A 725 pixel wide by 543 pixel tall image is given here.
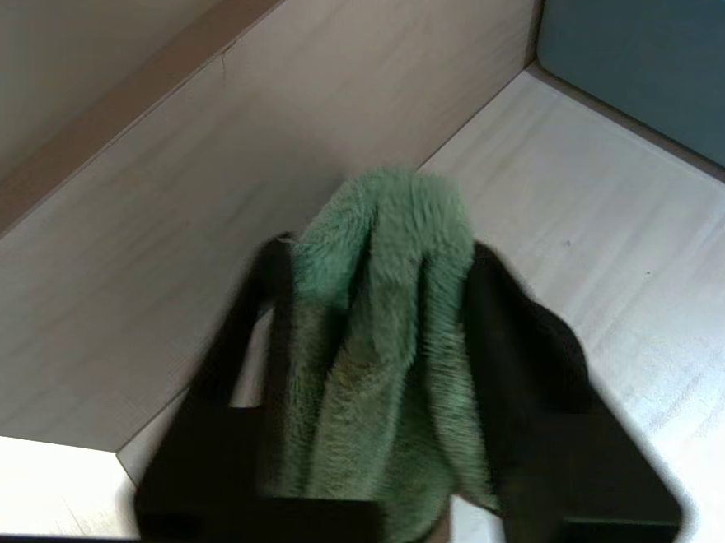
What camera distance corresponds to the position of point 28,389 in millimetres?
180

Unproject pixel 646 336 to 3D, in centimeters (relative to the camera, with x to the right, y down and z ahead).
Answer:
(12.8, 2.9, 25.0)

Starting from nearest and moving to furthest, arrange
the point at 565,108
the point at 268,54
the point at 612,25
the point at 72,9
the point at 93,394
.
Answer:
the point at 72,9, the point at 268,54, the point at 93,394, the point at 612,25, the point at 565,108

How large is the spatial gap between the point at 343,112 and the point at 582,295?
0.142 metres

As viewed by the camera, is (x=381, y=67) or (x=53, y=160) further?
(x=381, y=67)

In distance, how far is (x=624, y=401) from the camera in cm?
24.0

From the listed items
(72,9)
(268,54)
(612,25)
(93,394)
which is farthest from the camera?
(612,25)

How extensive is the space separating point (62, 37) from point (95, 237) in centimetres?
5.8

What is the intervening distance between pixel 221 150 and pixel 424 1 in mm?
100

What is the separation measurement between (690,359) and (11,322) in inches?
10.51

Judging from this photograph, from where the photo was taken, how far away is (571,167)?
288 mm

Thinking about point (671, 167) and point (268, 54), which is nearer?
point (268, 54)

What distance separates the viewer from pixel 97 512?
0.830 ft

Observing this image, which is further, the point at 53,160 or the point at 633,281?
the point at 633,281

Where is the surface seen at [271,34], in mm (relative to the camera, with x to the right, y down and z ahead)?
(-28, -72, 161)

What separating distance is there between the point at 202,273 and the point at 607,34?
0.217m

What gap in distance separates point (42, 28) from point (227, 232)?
3.84 inches

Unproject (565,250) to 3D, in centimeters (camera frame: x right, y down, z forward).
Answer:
(9.9, -1.0, 27.0)

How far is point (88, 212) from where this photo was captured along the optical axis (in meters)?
0.152

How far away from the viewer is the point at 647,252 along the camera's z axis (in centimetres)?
26.5

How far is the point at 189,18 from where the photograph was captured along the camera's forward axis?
0.499ft

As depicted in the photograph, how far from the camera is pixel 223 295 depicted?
0.775 ft

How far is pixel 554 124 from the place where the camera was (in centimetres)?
29.9
